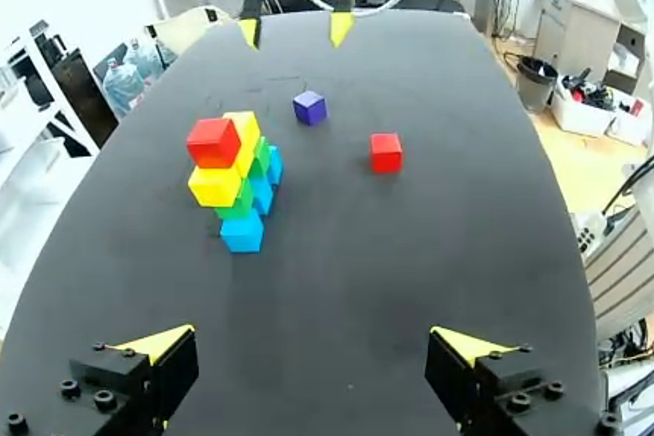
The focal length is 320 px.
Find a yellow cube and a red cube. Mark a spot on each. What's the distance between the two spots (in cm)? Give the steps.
Yellow cube: at (216, 186), depth ≈ 24.2 cm
Red cube: at (213, 139), depth ≈ 22.8 cm
Offset in the image plane ≈ 3.4 cm
Depth offset = 24.2 − 22.8 = 1.4 cm
Distance = √(offset in the image plane² + depth offset²) = √(3.4² + 1.4²) = 3.7 cm
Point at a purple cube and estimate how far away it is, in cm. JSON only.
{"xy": [311, 105], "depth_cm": 38.7}
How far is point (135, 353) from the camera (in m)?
0.07
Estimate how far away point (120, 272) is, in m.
0.31
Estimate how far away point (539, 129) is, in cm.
142.5
